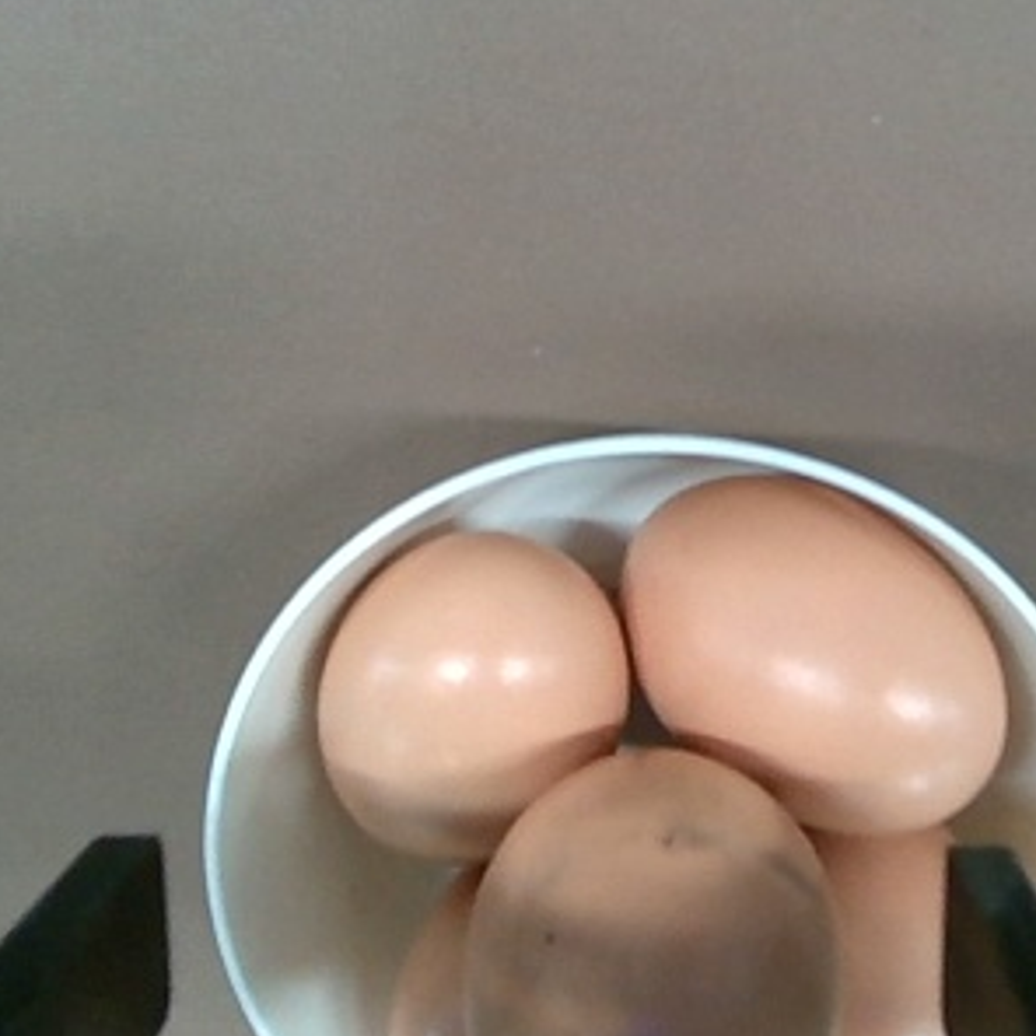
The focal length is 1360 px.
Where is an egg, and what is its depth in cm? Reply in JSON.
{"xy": [806, 649], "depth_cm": 15.9}
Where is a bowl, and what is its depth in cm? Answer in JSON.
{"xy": [316, 911], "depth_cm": 18.9}
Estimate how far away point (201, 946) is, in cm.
22.8
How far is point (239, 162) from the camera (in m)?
0.20
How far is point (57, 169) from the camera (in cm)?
20.1
